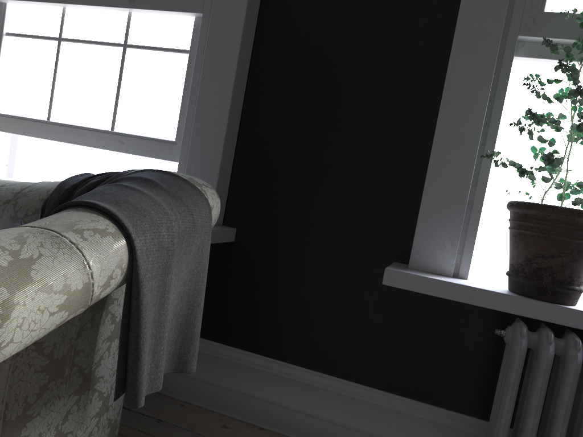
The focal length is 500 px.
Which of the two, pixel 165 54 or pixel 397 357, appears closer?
pixel 397 357

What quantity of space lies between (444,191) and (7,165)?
280 centimetres

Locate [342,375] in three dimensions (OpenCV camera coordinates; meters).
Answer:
(0.24, 0.68, 2.34)

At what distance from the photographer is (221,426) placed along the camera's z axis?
236 cm

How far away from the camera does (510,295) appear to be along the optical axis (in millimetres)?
1842

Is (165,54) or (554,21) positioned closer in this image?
(554,21)

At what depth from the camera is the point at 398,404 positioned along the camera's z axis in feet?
7.37

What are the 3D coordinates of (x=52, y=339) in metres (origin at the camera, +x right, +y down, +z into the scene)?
(-0.57, 0.27, 1.21)

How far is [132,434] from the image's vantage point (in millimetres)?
2156

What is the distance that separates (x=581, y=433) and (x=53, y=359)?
1681mm

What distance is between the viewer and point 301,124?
2383mm

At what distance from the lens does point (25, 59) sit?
9.35 ft

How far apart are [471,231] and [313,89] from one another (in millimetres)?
965

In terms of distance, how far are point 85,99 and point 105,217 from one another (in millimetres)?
1873

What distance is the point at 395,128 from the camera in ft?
7.38

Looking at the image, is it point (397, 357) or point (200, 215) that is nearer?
point (200, 215)

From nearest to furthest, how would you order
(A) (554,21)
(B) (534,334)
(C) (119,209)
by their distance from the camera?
(C) (119,209)
(B) (534,334)
(A) (554,21)

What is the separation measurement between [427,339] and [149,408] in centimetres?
134

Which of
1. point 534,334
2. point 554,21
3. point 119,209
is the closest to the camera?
point 119,209

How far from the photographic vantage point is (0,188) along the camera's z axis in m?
2.20

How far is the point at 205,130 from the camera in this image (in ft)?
7.82

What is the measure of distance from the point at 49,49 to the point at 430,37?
6.71ft

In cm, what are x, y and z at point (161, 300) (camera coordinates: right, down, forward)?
(-32, 17, 123)
